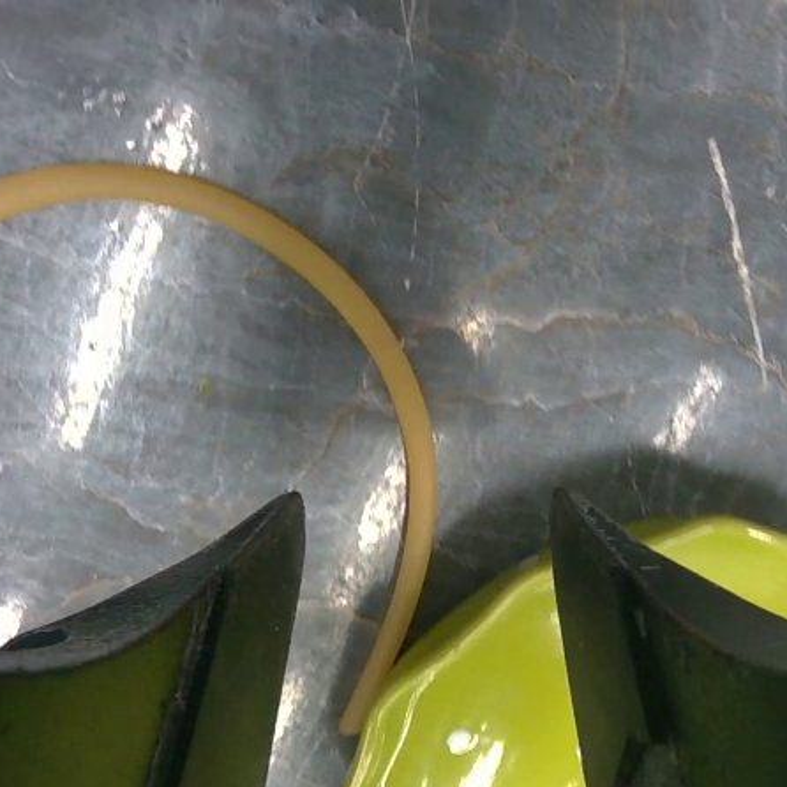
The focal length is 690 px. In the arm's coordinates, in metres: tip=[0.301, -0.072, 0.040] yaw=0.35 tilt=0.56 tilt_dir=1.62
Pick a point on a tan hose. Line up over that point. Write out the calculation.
Tan hose: pixel (6, 198)
Spot straight below the gripper: (405, 459)
Gap right in the image ≈ -0.081 m
Gap up in the image ≈ 0.065 m
Image right, in the arm's axes = (cos(yaw), sin(yaw)) = (cos(0.35), sin(0.35)) = (0.939, 0.343)
Image up, in the arm's axes = (-sin(yaw), cos(yaw)) = (-0.343, 0.939)
Move = gap right × image right + gap up × image up = -0.081 × (0.939, 0.343) + 0.065 × (-0.343, 0.939) = (-0.098, 0.033) m
New position = tip + move = (0.301, -0.072) + (-0.098, 0.033) = (0.203, -0.039) m
Length of the move = √((-0.098)² + 0.033²) = 0.103 m
Already lined up (within 0.02 m)? 0.103 ≥ 0.02, so no
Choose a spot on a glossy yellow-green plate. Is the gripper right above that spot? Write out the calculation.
Glossy yellow-green plate: pixel (468, 757)
Spot straight below the gripper: (405, 459)
Gap right in the image ≈ 0.017 m
Gap up in the image ≈ -0.098 m
Image right, in the arm's axes = (cos(yaw), sin(yaw)) = (cos(0.35), sin(0.35)) = (0.939, 0.343)
Image up, in the arm's axes = (-sin(yaw), cos(yaw)) = (-0.343, 0.939)
Move = gap right × image right + gap up × image up = 0.017 × (0.939, 0.343) + (-0.098) × (-0.343, 0.939) = (0.050, -0.086) m
New position = tip + move = (0.301, -0.072) + (0.050, -0.086) = (0.351, -0.158) m
Length of the move = √(0.050² + (-0.086)²) = 0.099 m
Lined up (within 0.02 m)? 0.099 ≥ 0.02, so no
